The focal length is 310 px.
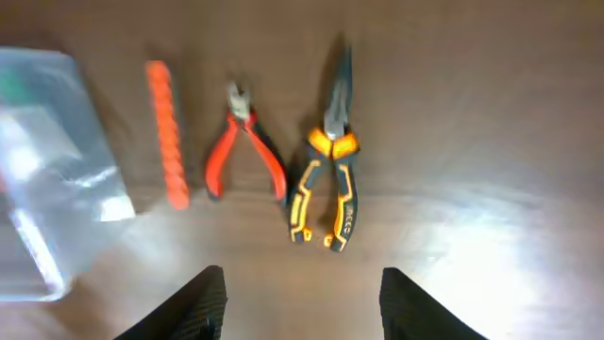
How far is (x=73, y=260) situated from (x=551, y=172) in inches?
14.37

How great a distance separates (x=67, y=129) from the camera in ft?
0.90

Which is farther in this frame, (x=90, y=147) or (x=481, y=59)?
(x=90, y=147)

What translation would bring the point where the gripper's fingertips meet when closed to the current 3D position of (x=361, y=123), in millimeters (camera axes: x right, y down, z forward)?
(48, -70, 141)

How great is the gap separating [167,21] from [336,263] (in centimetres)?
25.1

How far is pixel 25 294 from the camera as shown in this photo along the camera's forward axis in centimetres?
22.9

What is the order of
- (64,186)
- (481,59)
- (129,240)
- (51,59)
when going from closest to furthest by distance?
1. (481,59)
2. (64,186)
3. (51,59)
4. (129,240)

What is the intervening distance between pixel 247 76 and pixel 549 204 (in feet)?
0.83

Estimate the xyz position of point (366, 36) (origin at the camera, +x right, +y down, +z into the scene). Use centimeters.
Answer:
(4.7, -9.2, 21.3)

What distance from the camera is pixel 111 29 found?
9.54 inches

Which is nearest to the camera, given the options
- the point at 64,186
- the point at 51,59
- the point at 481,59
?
the point at 481,59

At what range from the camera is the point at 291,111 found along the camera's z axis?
242mm

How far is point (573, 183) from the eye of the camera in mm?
225

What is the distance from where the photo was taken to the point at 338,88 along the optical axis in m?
0.22

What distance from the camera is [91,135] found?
0.28m

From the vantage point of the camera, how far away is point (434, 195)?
247 millimetres

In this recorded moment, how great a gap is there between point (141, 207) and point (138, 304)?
0.456ft

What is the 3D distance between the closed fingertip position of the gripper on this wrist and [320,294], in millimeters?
231

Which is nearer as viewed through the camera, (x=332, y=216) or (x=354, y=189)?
(x=354, y=189)

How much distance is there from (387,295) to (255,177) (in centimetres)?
19.4

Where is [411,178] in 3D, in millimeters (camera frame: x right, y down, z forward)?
(91, 8, 246)

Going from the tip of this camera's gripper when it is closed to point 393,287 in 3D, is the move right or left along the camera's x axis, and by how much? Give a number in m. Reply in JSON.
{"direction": "right", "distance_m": 0.026}

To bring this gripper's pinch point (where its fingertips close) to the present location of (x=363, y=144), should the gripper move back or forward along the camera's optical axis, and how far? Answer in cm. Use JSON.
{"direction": "forward", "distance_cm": 14.7}

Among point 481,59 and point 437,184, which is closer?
point 481,59

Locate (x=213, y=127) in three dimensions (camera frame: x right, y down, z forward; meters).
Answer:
(-0.072, -0.034, 0.259)

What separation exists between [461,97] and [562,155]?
0.09 m

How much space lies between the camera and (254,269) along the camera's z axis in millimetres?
310
